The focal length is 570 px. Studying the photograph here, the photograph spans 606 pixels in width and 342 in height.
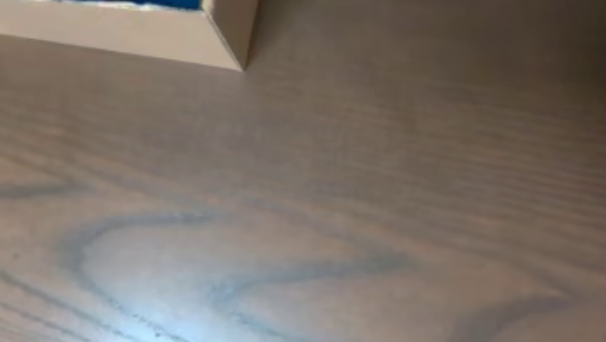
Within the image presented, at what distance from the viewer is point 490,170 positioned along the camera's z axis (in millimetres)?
325

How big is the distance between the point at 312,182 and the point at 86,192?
0.138m

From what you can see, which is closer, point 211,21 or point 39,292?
point 211,21

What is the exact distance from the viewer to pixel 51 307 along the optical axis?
0.327 meters

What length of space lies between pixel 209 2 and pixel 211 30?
2.0cm

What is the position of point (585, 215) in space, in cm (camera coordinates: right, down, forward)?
(14.4, 2.4, 32.2)

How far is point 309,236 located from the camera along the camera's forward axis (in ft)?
1.069

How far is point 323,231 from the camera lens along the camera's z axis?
0.326 m

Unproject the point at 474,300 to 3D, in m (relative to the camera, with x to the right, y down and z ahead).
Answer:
(0.090, 0.070, 0.320)

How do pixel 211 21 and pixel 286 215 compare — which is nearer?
pixel 211 21

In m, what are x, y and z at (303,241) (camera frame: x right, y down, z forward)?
(-0.001, 0.040, 0.326)

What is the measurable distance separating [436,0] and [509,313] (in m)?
0.174

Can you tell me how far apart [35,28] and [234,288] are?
0.190 m

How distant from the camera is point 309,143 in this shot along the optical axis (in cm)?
33.0

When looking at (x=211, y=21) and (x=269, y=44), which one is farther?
(x=269, y=44)

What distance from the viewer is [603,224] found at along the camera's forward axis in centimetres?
32.1

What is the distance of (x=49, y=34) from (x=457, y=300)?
277 millimetres

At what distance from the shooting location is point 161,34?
278 mm

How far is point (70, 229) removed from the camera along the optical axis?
331 mm

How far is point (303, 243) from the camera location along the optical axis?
326 millimetres
